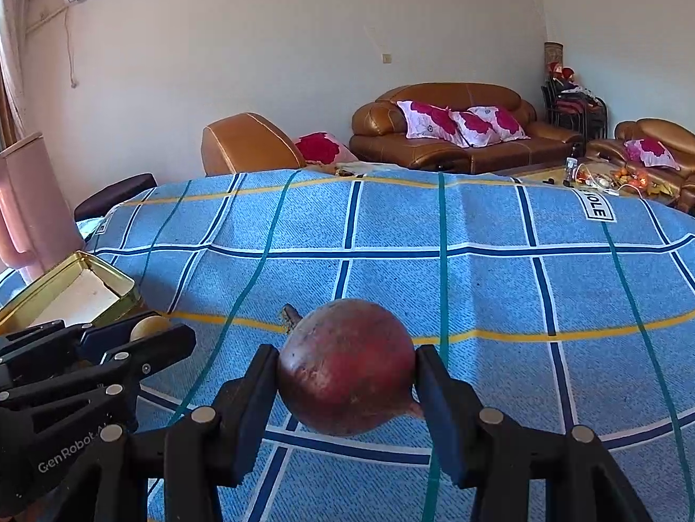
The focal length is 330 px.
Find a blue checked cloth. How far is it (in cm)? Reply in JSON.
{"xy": [612, 315], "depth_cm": 17.2}
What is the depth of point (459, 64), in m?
2.589
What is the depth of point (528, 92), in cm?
300.9
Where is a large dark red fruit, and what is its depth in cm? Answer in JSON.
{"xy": [347, 360], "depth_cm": 9.6}
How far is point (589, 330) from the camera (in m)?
0.172
